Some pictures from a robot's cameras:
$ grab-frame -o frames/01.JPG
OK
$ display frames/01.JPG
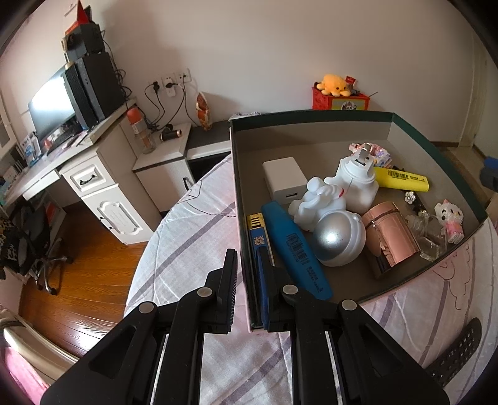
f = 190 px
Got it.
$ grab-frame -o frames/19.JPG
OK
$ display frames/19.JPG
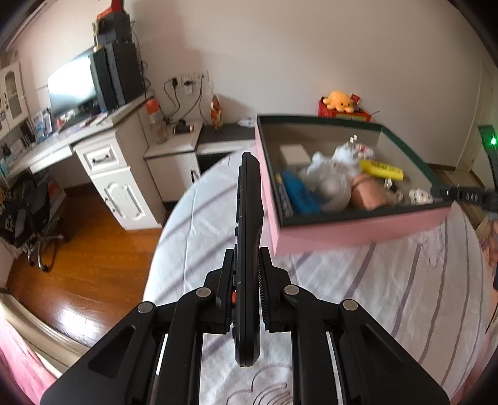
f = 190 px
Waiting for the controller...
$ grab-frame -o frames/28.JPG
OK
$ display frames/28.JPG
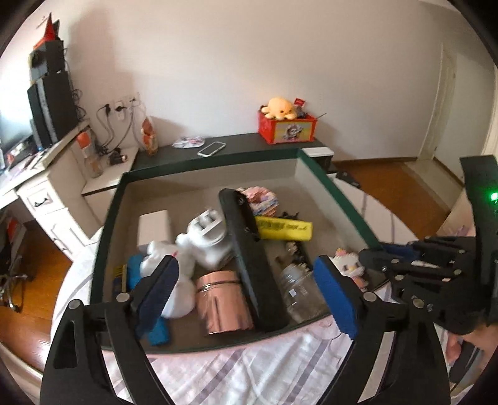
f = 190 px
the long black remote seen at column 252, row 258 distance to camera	161 millimeters.
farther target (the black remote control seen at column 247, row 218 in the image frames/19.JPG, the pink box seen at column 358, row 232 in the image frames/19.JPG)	The pink box.
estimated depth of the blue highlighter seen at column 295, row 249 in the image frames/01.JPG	143 millimeters.
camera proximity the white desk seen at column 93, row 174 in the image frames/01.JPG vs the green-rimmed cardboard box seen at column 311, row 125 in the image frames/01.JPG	The green-rimmed cardboard box.
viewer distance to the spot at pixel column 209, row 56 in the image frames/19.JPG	875 millimeters.
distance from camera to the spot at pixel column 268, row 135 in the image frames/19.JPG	323 millimeters.
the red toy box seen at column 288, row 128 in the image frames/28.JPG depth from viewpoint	1045 millimeters.
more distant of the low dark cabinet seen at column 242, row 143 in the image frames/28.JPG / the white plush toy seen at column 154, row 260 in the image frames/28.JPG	The low dark cabinet.
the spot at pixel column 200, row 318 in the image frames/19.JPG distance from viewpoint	63 millimeters.
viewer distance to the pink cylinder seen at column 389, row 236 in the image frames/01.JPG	113 millimeters.
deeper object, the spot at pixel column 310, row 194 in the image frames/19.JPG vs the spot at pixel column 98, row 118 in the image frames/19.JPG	The spot at pixel column 98, row 118 in the image frames/19.JPG.
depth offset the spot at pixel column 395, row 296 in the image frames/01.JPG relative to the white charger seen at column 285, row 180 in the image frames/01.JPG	-74 millimeters.
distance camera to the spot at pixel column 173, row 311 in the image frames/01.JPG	68 millimeters.
